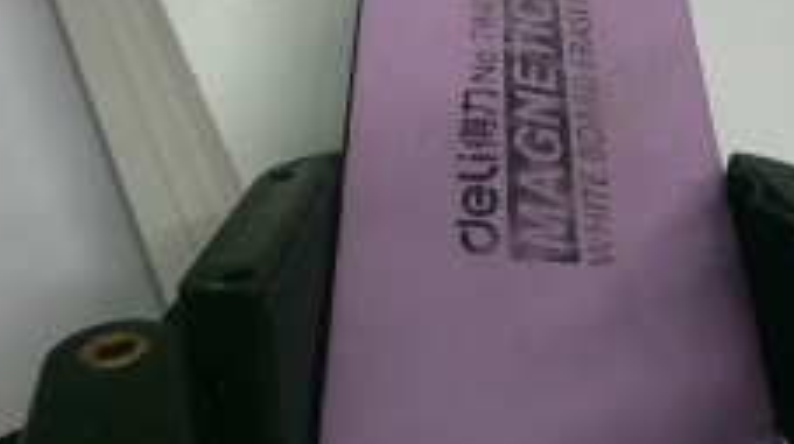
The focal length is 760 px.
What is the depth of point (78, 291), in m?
0.12
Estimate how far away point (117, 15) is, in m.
0.13
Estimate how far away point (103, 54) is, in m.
0.13
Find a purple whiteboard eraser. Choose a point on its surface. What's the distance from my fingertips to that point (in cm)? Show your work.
Where the fingertips would meet: at (530, 229), depth ≈ 11.2 cm
Purple whiteboard eraser: at (550, 438), depth ≈ 7.6 cm
Forward = object depth - fingertip depth = 7.6 - 11.2 = -3.6 cm
Right of the fingertips ≈ -0.1 cm
Down from the fingertips ≈ 1.9 cm
Total distance = sqrt(forward^2 + right^2 + down^2) = sqrt((-3.6)^2 + (-0.1)^2 + 1.9^2) = 4.1 cm
